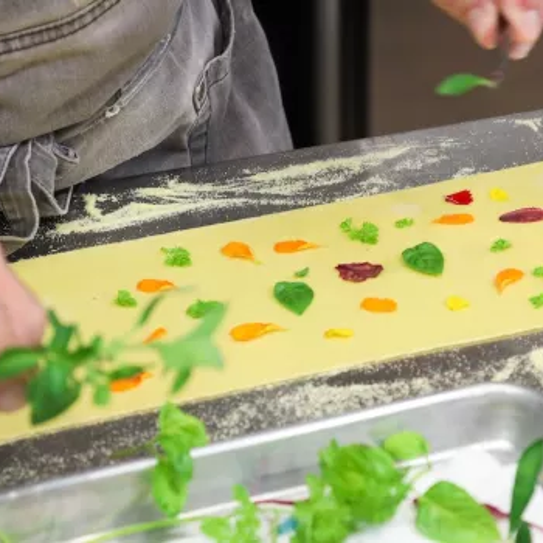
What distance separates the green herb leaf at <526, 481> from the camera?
Roughly 60.6 centimetres.
